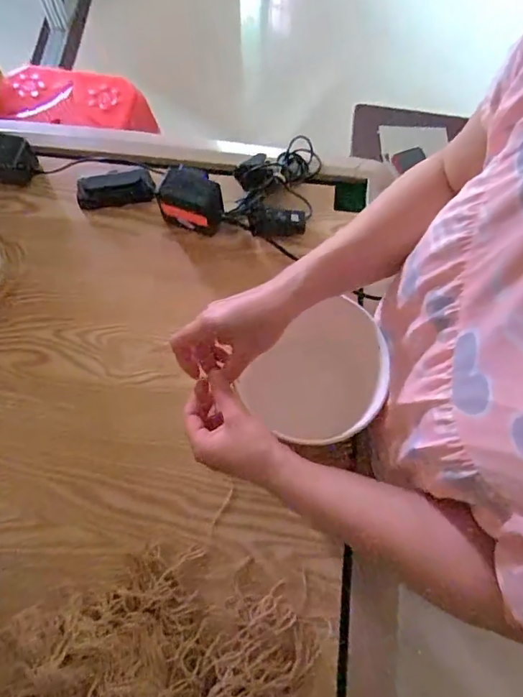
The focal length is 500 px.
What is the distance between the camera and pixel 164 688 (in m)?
0.474

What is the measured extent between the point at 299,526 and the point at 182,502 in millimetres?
138

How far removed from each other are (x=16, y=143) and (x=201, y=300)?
1.107ft

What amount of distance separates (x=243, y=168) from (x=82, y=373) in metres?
0.350

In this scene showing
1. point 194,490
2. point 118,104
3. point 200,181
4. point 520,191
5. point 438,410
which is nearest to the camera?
point 520,191

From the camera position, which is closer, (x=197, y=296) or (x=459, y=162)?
(x=459, y=162)

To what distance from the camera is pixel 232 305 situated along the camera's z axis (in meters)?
0.451

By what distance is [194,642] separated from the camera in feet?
1.653

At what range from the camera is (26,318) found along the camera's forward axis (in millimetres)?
643

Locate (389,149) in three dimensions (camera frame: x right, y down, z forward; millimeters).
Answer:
(300, -464, 1160)

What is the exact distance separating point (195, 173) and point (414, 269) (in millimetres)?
362

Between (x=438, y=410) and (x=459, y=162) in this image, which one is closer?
(x=438, y=410)

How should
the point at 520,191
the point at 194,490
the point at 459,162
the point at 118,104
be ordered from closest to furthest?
1. the point at 520,191
2. the point at 459,162
3. the point at 194,490
4. the point at 118,104

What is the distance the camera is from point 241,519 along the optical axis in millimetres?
571

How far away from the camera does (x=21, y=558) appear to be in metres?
0.550

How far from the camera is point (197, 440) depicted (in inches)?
17.54

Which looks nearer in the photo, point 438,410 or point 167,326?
point 438,410

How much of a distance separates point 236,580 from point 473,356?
1.215 ft

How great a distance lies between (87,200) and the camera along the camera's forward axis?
0.701 metres

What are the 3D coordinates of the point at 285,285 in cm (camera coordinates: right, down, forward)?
(2.2, -5.7, 45.2)

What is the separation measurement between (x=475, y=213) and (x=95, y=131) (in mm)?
623

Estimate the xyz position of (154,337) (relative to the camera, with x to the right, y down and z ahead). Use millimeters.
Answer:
(-140, -15, 648)

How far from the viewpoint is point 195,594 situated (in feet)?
1.739
